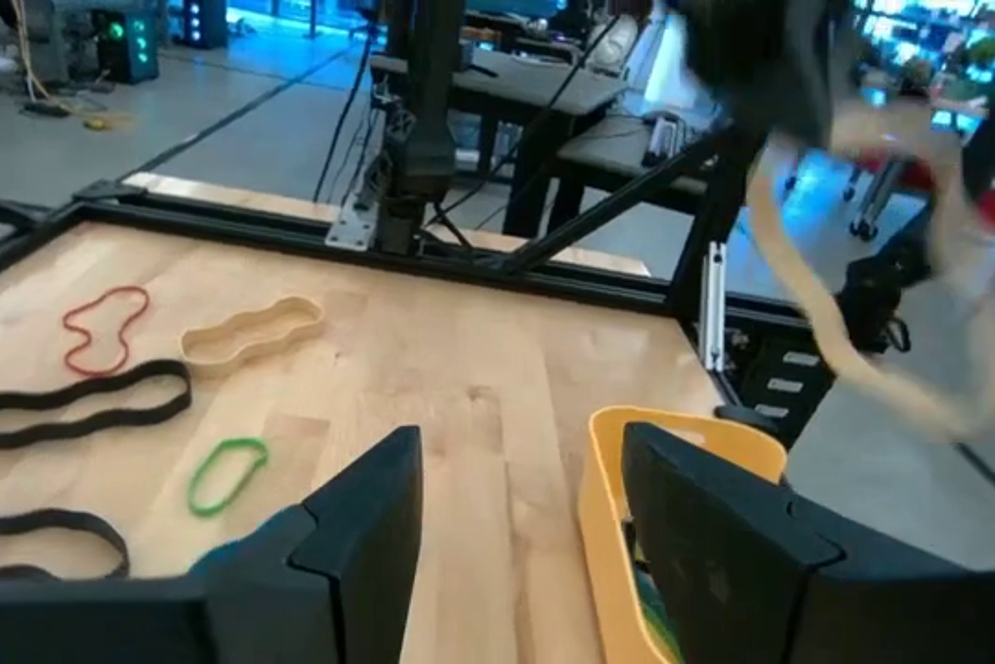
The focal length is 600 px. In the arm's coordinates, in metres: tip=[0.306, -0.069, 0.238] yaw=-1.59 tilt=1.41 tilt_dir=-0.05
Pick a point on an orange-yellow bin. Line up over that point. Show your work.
Orange-yellow bin: at (739, 443)
Where the gripper would land: below the image
Gap right in the image ~ 0.224 m
Gap up in the image ~ 0.249 m
Image right, in the arm's axes = (cos(yaw), sin(yaw)) = (cos(-1.59), sin(-1.59)) = (-0.019, -1.000)
Image up, in the arm's axes = (-sin(yaw), cos(yaw)) = (1.000, -0.019)
Move = gap right * image right + gap up * image up = 0.224 * (-0.019, -1.000) + 0.249 * (1.000, -0.019) = (0.245, -0.229) m
Goal = tip + move = (0.306, -0.069) + (0.245, -0.229) = (0.551, -0.298) m
Distance to move = sqrt(0.245**2 + (-0.229)**2) = 0.335 m
Already lined up (within 0.02 m)? 0.335 >= 0.02, so no
